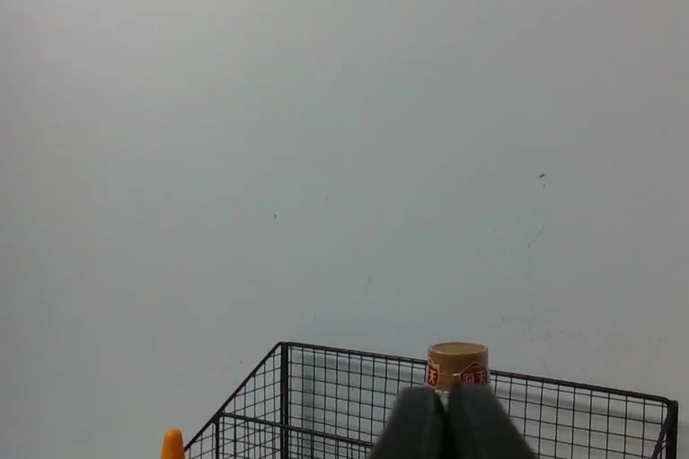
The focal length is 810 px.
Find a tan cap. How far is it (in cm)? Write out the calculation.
Position in the image: (456, 362)
Edge pixels: (427, 367), (488, 367)
Apparent size = 488 - 427 = 61 px
Real size ≈ 3.3 cm
Distance = focal length × real size / apparent size = 810 × 3.3 / 61 = 43.8 cm
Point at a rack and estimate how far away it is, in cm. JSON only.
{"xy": [591, 427], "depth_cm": 63.6}
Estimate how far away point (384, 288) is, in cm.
70.6
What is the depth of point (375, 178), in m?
0.696
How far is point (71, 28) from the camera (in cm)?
83.7
